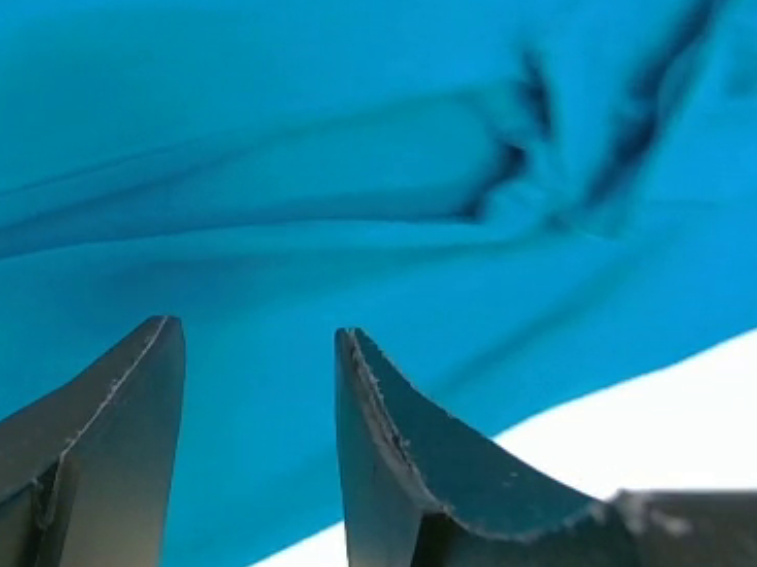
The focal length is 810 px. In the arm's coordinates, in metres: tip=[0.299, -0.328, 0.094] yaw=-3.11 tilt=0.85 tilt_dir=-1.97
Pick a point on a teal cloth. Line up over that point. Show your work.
Teal cloth: at (522, 64)
Where the gripper would land: (148, 279)
Offset right in the picture ≈ 0.117 m
Offset up in the picture ≈ 0.060 m
Picture right, in the arm's axes = (cos(yaw), sin(yaw)) = (cos(-3.11), sin(-3.11)) = (-1.000, -0.032)
Picture up, in the arm's axes = (-sin(yaw), cos(yaw)) = (0.032, -1.000)
Move = offset right · picture right + offset up · picture up = 0.117 · (-1.000, -0.032) + 0.060 · (0.032, -1.000) = (-0.115, -0.064) m
Target = tip + move = (0.299, -0.328) + (-0.115, -0.064) = (0.184, -0.392) m
Length of the move = √((-0.115)² + (-0.064)²) = 0.132 m
Lined up to begin with (within 0.02 m)? 0.132 ≥ 0.02, so no
